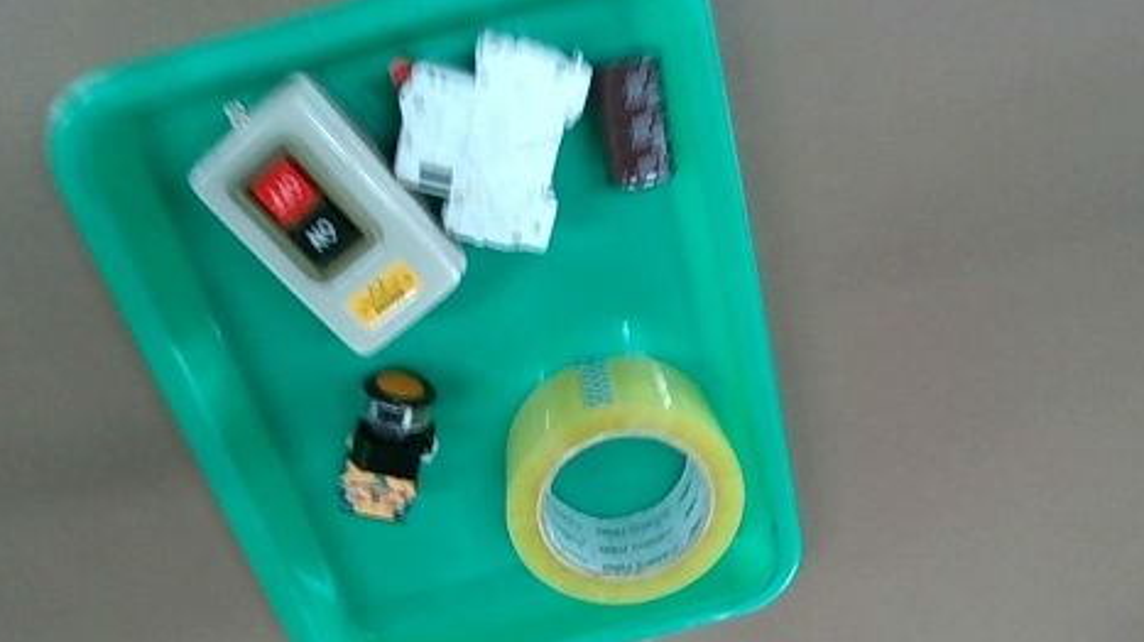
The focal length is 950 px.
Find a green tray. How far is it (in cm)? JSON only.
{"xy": [420, 606], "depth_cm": 51.3}
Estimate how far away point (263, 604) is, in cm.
50.2
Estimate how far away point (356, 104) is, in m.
0.380
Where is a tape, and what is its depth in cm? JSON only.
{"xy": [608, 557], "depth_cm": 46.6}
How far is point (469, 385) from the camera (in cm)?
45.4
